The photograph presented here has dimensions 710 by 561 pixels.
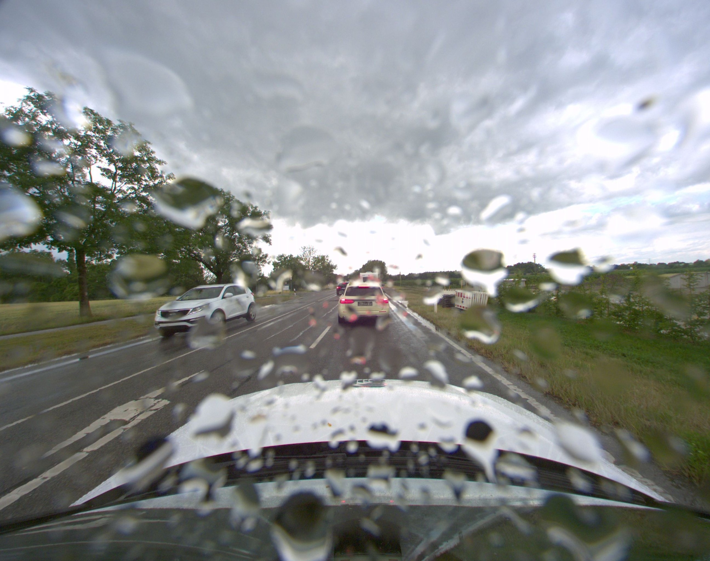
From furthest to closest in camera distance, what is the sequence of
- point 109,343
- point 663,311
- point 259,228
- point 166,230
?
point 259,228
point 166,230
point 109,343
point 663,311

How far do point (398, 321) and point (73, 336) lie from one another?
1208 centimetres

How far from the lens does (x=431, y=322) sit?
30.3ft

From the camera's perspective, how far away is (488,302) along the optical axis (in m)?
16.0

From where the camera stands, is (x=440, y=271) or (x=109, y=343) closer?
(x=109, y=343)

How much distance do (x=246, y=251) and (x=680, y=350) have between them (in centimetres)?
3897

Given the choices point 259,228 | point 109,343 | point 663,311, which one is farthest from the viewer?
point 259,228

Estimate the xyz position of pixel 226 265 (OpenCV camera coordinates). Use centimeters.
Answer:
(-1581, -156, 3148)

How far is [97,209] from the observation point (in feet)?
40.6

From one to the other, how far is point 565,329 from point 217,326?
1151 cm

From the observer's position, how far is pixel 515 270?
12.7 meters

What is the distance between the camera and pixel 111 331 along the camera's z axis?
10.7 metres

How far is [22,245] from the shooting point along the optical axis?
1192 cm

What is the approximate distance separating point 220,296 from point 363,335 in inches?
201

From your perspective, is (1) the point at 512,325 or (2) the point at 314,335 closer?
(2) the point at 314,335

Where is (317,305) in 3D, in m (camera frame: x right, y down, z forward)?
(-2.84, 1.73, 17.66)

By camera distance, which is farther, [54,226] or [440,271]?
[54,226]

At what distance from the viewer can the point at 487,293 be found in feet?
44.1

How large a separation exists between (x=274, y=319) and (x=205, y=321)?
10.4 ft

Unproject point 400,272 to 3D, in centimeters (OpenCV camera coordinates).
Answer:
(660, -102, 4302)

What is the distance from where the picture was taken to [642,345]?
6394mm

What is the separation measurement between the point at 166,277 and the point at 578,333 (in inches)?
3465

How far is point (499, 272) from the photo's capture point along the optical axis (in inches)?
576
